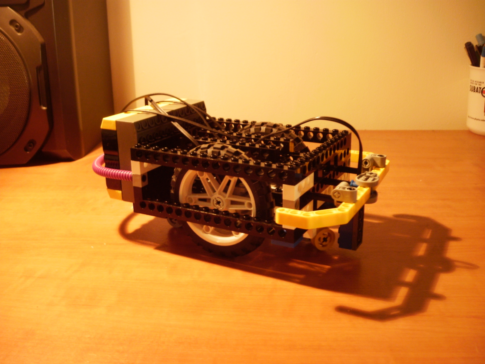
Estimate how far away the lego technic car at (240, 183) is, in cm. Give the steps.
Endpoints: (94, 161), (375, 199)
Actual span ~ 22.0 cm
Apparent span = sqrt((375 - 94)**2 + (199 - 161)**2) = 284 px
Focal length ~ 490 px
Depth = focal length * actual span / apparent span = 490 * 22.0 / 284 = 38.0 cm
